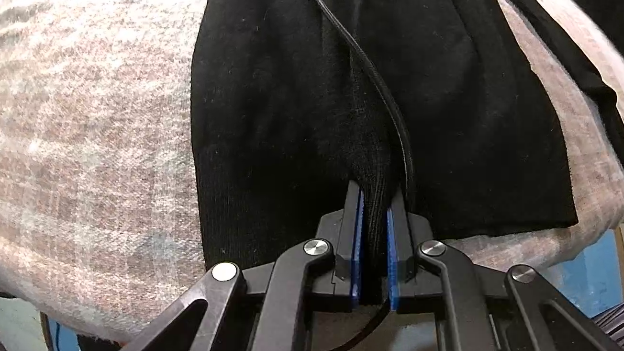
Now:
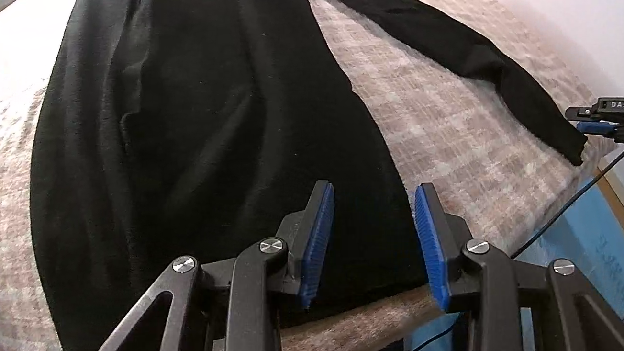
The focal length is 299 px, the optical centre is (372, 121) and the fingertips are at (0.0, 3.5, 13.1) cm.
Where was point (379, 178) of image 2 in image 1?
[550, 137]
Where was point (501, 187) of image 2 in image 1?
[602, 180]
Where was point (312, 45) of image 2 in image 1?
[500, 21]
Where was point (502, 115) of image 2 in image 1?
[602, 131]
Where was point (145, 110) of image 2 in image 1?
[375, 5]
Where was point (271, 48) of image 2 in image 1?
[477, 8]
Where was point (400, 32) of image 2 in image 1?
[546, 37]
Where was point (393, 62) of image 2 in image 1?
[545, 58]
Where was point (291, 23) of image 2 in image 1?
out of view
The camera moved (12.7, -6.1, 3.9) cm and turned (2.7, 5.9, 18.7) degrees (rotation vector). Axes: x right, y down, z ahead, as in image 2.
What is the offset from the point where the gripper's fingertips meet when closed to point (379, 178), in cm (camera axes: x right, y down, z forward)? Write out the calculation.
Same point in image 1: (550, 137)
Lens distortion: too large to triangulate
Depth ≈ 19.9 cm
Right of the camera = (x − centre x) × depth / focal length = (379 − 372) × 19.9 / 299 = 0.5 cm
Down from the camera = (y − centre y) × depth / focal length = (178 − 121) × 19.9 / 299 = 3.8 cm
Offset = (right, down, depth) − fingertips = (0.5, 3.8, 19.9) − (0.0, 3.5, 13.1) = (0.5, 0.3, 6.8) cm
Would the fingertips close on that exact spot? no
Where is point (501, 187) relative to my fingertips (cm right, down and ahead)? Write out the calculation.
Same point in image 1: (602, 180)
Lens distortion: too large to triangulate
Depth ≈ 24.3 cm
Right of the camera ≈ 11.5 cm
Down from the camera ≈ 5.9 cm
Offset = (right, down, depth) − fingertips = (11.5, 5.9, 24.3) − (0.0, 3.5, 13.1) = (11.5, 2.4, 11.2) cm
Would the fingertips close on that exact spot? no
